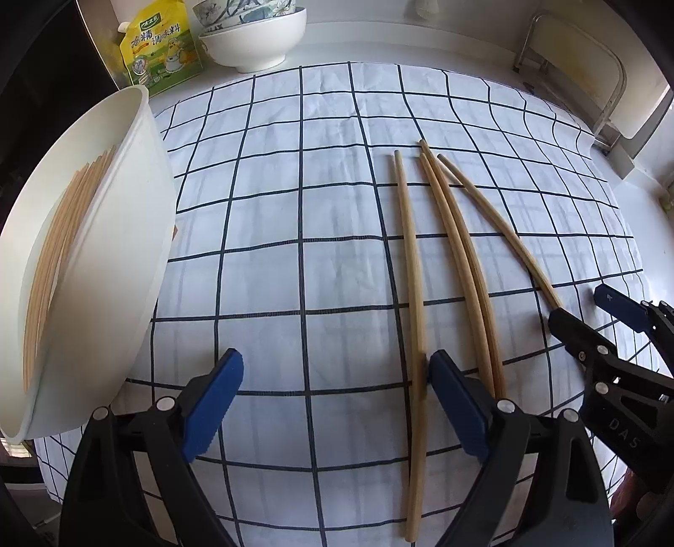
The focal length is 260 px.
real distance pixel 314,60 to pixel 132,322: 338 mm.
pixel 132,322 distance to camera: 98 mm.
pixel 376,146 z-depth: 164 mm.
